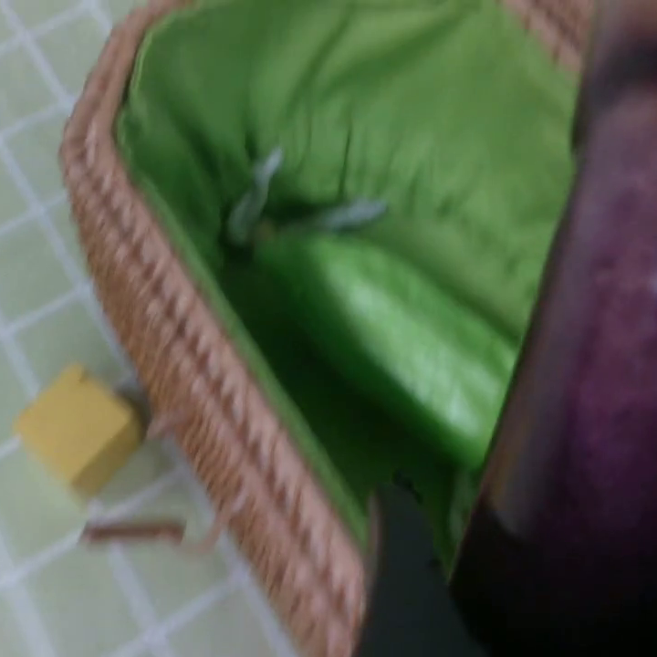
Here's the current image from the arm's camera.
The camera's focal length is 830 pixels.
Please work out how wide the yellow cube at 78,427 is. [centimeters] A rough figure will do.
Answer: 4
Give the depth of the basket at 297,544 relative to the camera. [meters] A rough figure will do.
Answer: 0.22
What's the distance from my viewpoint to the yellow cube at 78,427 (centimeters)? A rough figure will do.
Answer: 32
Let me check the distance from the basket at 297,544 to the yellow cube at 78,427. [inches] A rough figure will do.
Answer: 5
